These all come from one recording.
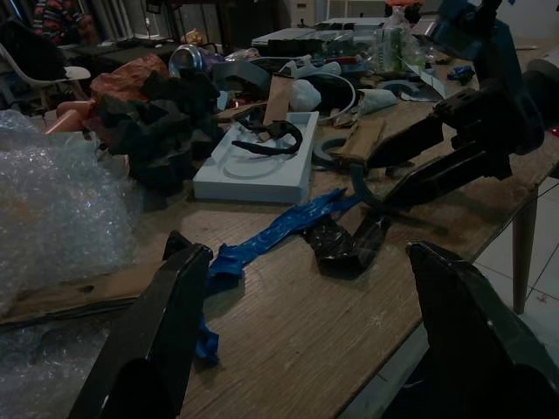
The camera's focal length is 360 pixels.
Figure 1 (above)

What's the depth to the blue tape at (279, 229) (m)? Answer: The blue tape at (279, 229) has a depth from the camera of 0.298 m.
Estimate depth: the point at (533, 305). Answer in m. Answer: The distance from the camera to the point at (533, 305) is 1.072 m.
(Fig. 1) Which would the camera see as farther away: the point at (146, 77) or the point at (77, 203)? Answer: Depth comparison of the point at (146, 77) and the point at (77, 203): the farther is the point at (146, 77).
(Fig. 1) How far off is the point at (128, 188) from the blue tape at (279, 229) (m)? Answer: The straight-line distance between the blue tape at (279, 229) and the point at (128, 188) is 0.153 m.
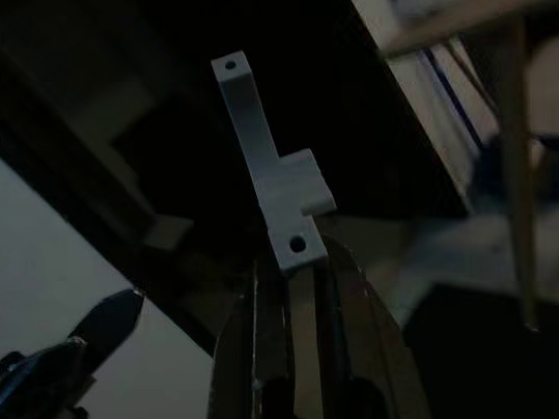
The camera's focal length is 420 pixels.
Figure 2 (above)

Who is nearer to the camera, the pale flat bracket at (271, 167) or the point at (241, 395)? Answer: Between the pale flat bracket at (271, 167) and the point at (241, 395), the lens is nearest to the point at (241, 395).
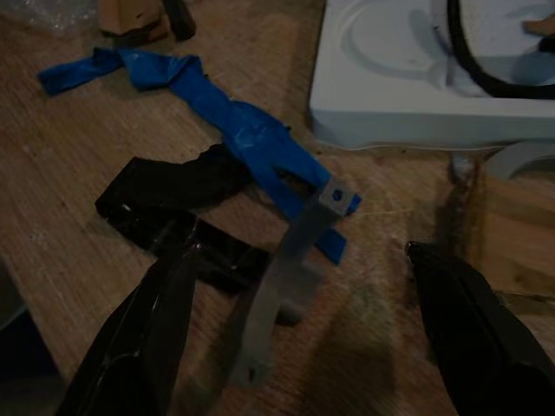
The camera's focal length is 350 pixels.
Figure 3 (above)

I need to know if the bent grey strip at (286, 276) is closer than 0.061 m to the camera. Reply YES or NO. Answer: NO.
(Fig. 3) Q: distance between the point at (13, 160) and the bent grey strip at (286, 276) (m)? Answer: Going straight from the point at (13, 160) to the bent grey strip at (286, 276) covers 0.163 m.
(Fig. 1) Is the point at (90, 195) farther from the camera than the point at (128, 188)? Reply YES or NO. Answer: NO.
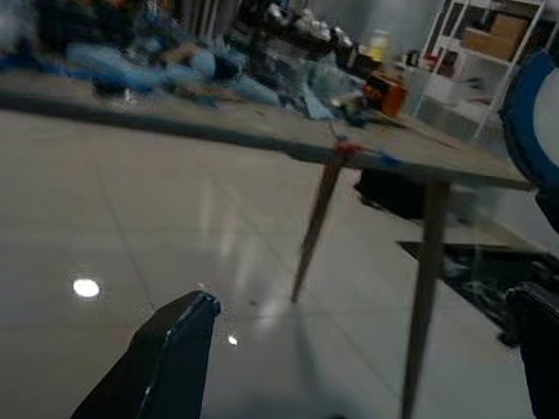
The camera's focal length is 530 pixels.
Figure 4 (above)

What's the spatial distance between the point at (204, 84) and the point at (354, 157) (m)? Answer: The point at (204, 84) and the point at (354, 157) are 0.282 m apart.
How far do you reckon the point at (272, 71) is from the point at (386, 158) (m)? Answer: Measured in 3D, the distance from the point at (272, 71) to the point at (386, 158) is 0.328 m.
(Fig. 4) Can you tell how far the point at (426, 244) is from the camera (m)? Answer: Along the camera's viewing axis, the point at (426, 244) is 1.106 m out.
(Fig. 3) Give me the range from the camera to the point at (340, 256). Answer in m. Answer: In camera coordinates, the point at (340, 256) has a depth of 0.135 m.
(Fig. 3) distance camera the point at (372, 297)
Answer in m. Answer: The point at (372, 297) lies at roughly 0.127 m from the camera.
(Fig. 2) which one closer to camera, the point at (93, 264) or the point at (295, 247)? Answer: Between the point at (93, 264) and the point at (295, 247), the one more in the foreground is the point at (295, 247).
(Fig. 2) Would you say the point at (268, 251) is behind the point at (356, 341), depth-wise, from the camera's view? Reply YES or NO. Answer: YES.
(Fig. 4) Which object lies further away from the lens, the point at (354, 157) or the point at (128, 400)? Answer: Of the point at (354, 157) and the point at (128, 400), the one sitting further away is the point at (354, 157).
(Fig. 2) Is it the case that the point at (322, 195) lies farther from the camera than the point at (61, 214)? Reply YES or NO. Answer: NO.
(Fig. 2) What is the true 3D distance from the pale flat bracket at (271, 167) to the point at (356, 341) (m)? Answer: Measured point to point, the pale flat bracket at (271, 167) and the point at (356, 341) are 0.049 m apart.
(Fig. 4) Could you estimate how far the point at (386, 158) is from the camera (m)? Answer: In camera coordinates, the point at (386, 158) has a depth of 0.834 m.
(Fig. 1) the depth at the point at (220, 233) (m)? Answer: The distance from the camera to the point at (220, 233) is 0.307 m.
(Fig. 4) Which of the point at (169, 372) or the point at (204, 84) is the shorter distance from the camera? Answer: Checking the point at (169, 372) against the point at (204, 84), the one with less depth is the point at (169, 372).
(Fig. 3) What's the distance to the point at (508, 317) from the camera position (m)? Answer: The image puts the point at (508, 317) at a depth of 0.070 m.
